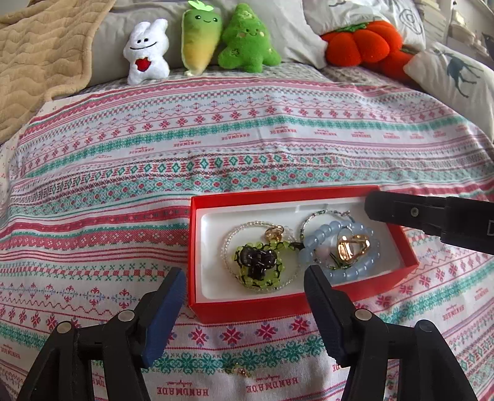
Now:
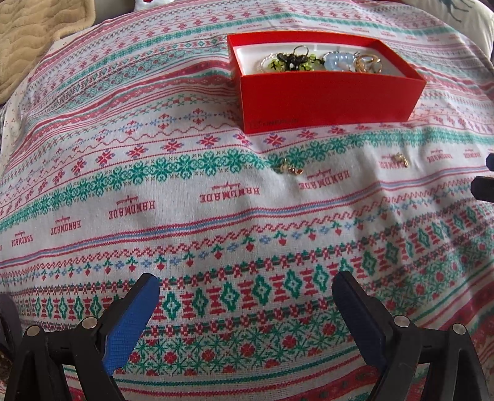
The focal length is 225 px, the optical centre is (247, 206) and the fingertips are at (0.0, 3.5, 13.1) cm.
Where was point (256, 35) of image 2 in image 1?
[228, 196]
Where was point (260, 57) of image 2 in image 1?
[228, 228]
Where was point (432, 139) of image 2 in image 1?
[408, 317]
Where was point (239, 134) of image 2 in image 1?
[195, 331]
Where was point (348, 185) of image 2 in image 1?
[295, 389]
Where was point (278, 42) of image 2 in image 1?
[254, 203]
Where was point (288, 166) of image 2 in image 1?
[239, 368]
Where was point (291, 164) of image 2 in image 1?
[243, 366]
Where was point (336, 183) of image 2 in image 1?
[283, 387]
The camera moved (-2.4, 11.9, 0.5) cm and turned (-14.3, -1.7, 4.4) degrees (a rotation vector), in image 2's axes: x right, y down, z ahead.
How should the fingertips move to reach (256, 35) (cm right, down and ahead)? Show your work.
In image 1: (228, 196)
Lens distortion: too large to triangulate
Depth by eye ≈ 17.6 cm
Right of the camera ≈ 0.9 cm
Down from the camera ≈ -17.2 cm
Offset = (right, down, depth) - fingertips = (0.9, -17.2, 17.6) - (0.0, 3.5, 13.1) = (0.9, -20.7, 4.5) cm
If I closed now, would that point be between the fingertips? no
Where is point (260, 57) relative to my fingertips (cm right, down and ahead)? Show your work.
In image 1: (228, 228)
Lens distortion: too large to triangulate
Depth by eye ≈ 18.1 cm
Right of the camera ≈ 1.2 cm
Down from the camera ≈ -14.3 cm
Offset = (right, down, depth) - fingertips = (1.2, -14.3, 18.1) - (0.0, 3.5, 13.1) = (1.2, -17.8, 5.0) cm
If I closed now, would that point be between the fingertips? no
